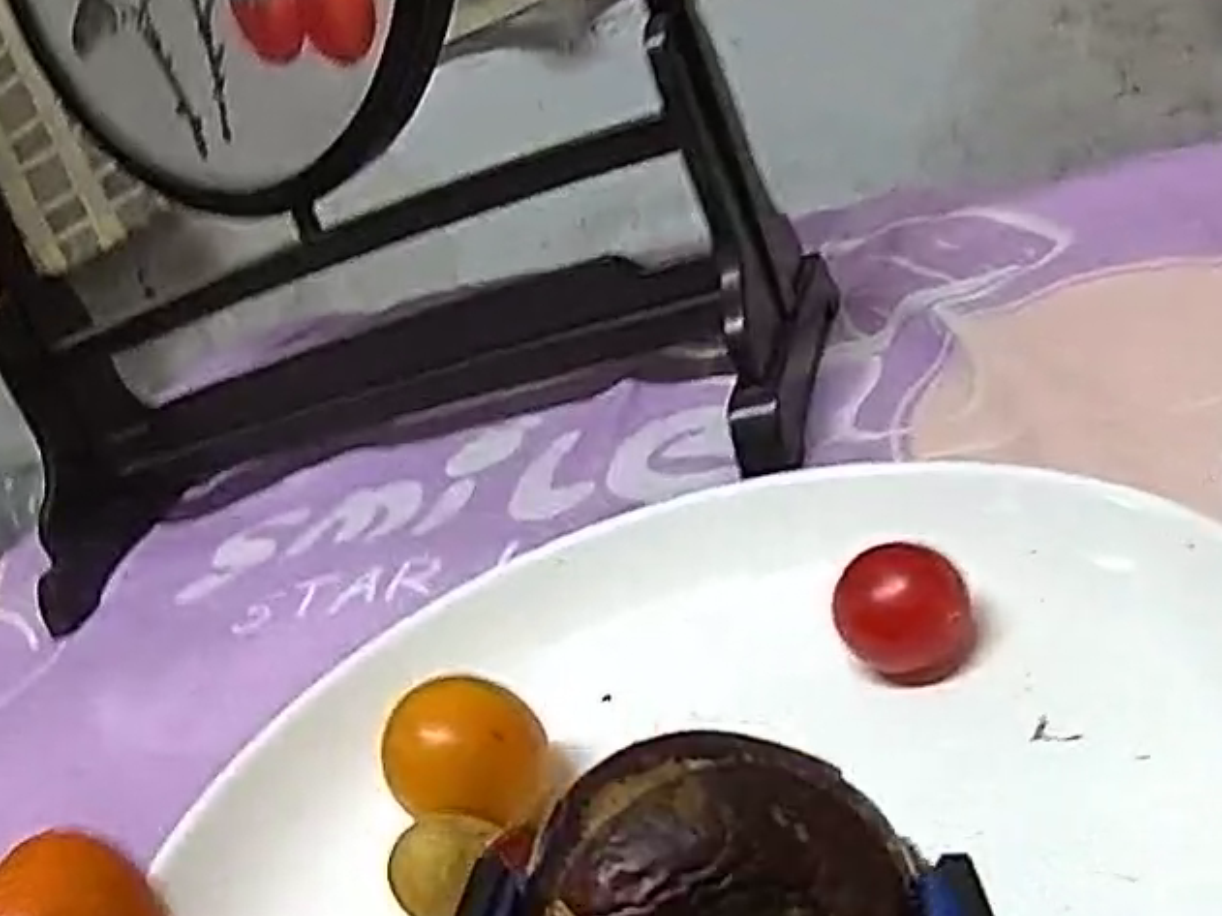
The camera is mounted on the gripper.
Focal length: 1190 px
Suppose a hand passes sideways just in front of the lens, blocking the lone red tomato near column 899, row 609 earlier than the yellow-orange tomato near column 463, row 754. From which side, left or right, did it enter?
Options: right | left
right
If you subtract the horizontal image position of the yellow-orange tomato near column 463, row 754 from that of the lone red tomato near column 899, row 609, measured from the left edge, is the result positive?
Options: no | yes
yes
